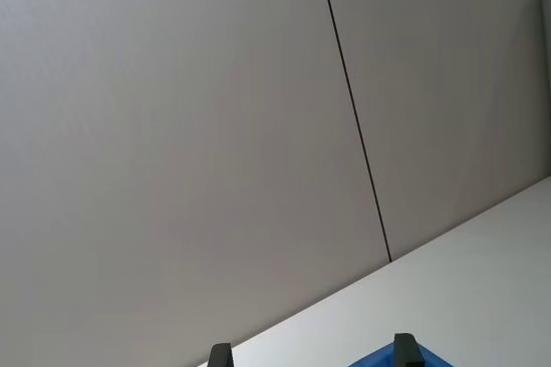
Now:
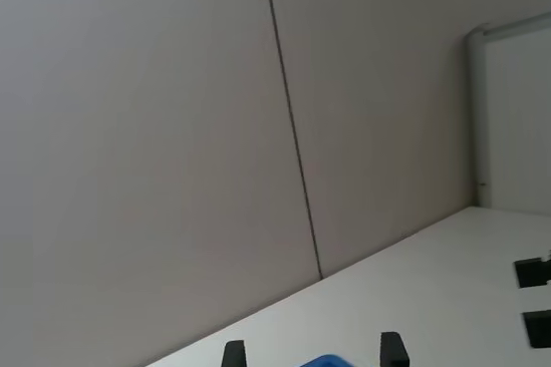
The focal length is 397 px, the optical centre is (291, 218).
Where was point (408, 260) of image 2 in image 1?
[482, 238]
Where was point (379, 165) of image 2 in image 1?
[446, 142]
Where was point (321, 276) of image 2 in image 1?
[390, 258]
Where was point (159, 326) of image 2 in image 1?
[238, 312]
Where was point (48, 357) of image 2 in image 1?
[146, 342]
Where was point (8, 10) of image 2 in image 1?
[89, 34]
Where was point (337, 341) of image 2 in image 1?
[411, 324]
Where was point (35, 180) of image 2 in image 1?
[122, 186]
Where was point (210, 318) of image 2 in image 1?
[284, 303]
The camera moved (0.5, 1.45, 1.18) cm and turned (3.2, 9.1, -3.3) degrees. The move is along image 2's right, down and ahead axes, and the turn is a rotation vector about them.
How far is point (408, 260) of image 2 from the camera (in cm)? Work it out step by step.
Same point in image 1: (482, 238)
Lens distortion: small
Without the rotation = (482, 238) rotated by (-3.2, -9.1, 3.3) degrees = (408, 267)
Parallax in y = 267 - 260 = 7 px, too small to triangulate
Estimated depth ≈ 67.1 cm
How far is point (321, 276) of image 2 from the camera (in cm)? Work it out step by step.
Same point in image 1: (390, 258)
Lens distortion: small
Without the rotation = (390, 258) rotated by (-3.2, -9.1, 3.3) degrees = (323, 283)
Parallax in y = 283 - 276 = 7 px, too small to triangulate
Estimated depth ≈ 66.5 cm
